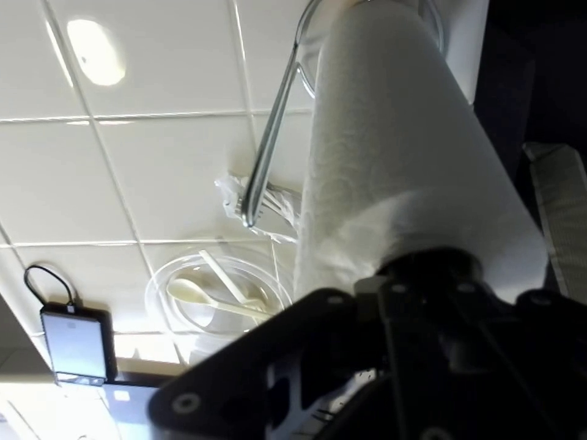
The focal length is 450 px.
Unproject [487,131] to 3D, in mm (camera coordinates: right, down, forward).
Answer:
(317, -145, 715)

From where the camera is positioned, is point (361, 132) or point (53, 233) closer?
point (361, 132)

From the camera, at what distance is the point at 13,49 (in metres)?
0.41

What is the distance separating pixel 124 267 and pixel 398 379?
52.4cm

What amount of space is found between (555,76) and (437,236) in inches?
33.81

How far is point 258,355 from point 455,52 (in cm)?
35.3

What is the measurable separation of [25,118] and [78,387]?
42.3cm

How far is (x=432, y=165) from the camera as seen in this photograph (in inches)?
5.69

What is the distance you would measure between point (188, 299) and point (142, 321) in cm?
8.9

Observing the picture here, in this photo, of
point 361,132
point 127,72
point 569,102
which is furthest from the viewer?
point 569,102

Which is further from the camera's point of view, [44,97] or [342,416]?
[44,97]

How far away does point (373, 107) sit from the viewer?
181 millimetres

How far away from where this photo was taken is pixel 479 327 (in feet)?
0.33

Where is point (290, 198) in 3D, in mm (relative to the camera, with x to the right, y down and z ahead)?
(-3, -23, 474)

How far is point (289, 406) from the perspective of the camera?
0.339 feet

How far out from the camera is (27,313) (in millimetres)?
615

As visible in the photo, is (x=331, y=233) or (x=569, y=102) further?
(x=569, y=102)

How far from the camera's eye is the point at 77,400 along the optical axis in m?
0.73

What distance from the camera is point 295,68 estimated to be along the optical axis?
0.39m

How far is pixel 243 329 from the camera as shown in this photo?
23.73 inches

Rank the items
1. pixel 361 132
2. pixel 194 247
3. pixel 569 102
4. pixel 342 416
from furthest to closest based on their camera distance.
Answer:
1. pixel 569 102
2. pixel 194 247
3. pixel 361 132
4. pixel 342 416

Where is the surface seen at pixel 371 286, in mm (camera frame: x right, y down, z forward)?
(24, 21, 137)

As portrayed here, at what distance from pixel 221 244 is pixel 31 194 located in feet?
0.68
